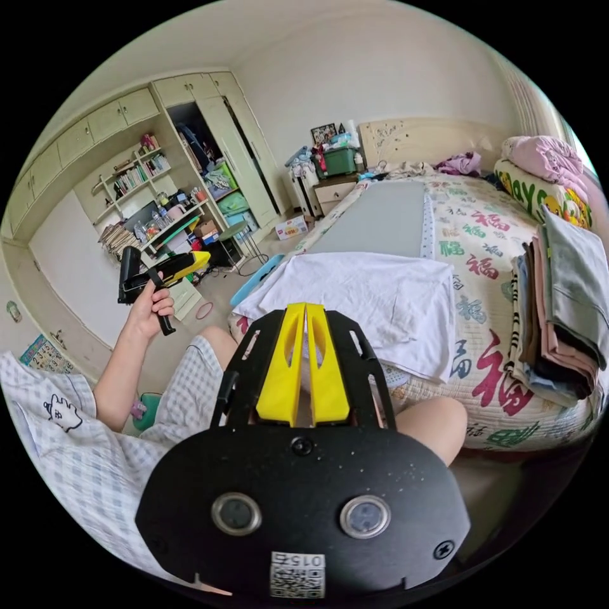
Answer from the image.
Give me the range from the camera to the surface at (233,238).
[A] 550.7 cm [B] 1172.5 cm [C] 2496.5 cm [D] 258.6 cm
D
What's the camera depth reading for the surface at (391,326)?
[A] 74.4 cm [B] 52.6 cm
B
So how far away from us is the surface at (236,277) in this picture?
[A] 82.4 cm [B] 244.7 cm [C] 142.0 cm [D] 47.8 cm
B
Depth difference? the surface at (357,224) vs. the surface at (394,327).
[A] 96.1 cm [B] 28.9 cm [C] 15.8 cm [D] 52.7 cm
D
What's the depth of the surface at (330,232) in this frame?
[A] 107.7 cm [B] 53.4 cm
A
